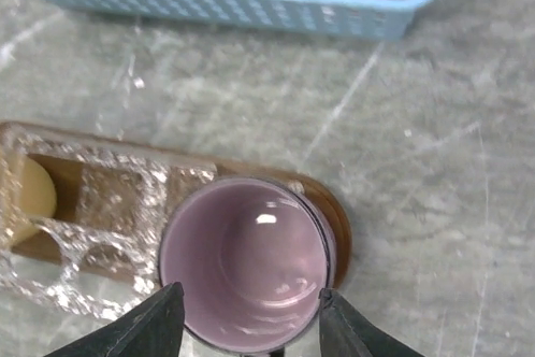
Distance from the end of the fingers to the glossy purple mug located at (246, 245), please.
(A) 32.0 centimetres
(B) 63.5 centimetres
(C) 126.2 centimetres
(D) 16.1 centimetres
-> (D)
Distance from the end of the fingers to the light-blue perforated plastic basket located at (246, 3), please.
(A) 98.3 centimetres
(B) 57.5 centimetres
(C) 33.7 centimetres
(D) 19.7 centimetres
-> (D)
